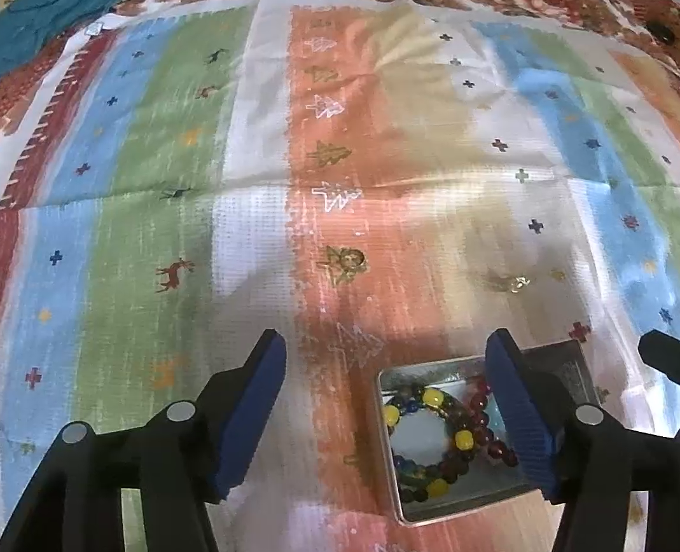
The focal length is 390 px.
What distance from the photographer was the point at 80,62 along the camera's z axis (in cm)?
43.7

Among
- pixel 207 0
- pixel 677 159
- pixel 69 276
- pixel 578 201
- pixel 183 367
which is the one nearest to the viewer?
pixel 183 367

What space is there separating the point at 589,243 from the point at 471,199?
0.135 meters

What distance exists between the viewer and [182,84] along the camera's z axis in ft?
1.341

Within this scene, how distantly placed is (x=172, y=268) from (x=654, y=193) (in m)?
0.559

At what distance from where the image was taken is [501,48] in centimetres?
50.2

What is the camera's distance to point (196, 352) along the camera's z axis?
0.875ft

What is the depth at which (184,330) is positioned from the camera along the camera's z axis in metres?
0.275

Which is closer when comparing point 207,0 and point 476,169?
point 476,169

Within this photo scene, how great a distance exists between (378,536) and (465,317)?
181mm

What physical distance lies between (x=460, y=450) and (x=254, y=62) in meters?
0.472

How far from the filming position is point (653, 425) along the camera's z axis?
23.8 cm

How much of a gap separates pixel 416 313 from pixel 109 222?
0.282m

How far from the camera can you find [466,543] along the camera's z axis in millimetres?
210

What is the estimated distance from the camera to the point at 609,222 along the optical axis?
1.153 feet

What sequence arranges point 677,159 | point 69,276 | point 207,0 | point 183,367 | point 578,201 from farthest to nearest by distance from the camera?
point 207,0
point 677,159
point 578,201
point 69,276
point 183,367

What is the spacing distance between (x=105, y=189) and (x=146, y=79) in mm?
186

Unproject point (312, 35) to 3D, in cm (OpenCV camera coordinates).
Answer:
(-4.6, -33.1, 46.8)

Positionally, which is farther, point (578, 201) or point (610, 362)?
point (578, 201)

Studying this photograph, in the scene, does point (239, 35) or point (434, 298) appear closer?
point (434, 298)

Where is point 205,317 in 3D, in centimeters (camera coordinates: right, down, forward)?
(-10.1, 3.2, 28.0)

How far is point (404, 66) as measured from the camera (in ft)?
1.480

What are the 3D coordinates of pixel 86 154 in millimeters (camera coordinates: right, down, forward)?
(-287, -125, 354)
